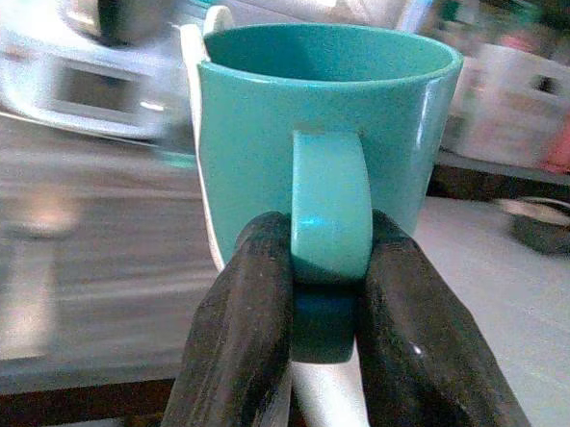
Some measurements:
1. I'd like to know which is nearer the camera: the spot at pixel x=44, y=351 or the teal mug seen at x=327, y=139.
teal mug seen at x=327, y=139
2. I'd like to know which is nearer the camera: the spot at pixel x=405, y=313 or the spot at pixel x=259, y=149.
spot at pixel x=405, y=313
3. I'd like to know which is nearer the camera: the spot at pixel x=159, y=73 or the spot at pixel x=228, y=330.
spot at pixel x=228, y=330
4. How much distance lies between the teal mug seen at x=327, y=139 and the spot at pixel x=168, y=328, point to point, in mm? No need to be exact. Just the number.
222
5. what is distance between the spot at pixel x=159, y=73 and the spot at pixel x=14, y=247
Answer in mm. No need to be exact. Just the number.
368
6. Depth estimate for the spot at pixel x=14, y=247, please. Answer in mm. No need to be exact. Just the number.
295
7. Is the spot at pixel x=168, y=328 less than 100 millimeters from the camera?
No
